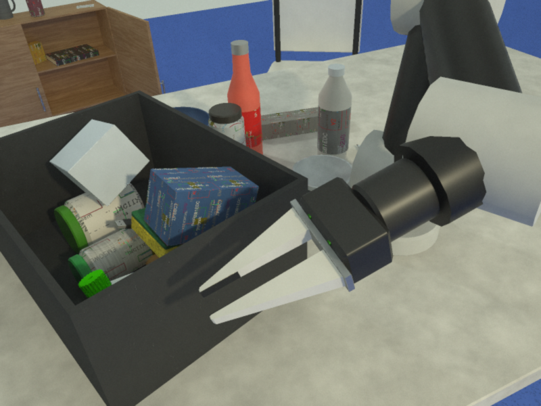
1. Taking 40 in as the threshold, is the jar near [95, 217] beyond it from the camera?
no
2. which one is more distant the gear near [94, 283] or the spot at pixel [10, 214]
I'd go with the spot at pixel [10, 214].
3. Could you estimate how far the bottle near [246, 95] is from the camera?
Looks like 32.6 in.
4. distance camera the spot at pixel [399, 137]
Looks like 24.9 in.
5. I'd like to know which is nearer the camera: the spot at pixel [201, 101] or the spot at pixel [9, 250].
Pretty sure it's the spot at pixel [9, 250].
6. Tell which is farther away: the spot at pixel [262, 106] or the spot at pixel [453, 183].
Looks like the spot at pixel [262, 106].
7. Give the depth of the spot at pixel [509, 190] relative to the camera.
Its depth is about 14.3 in.
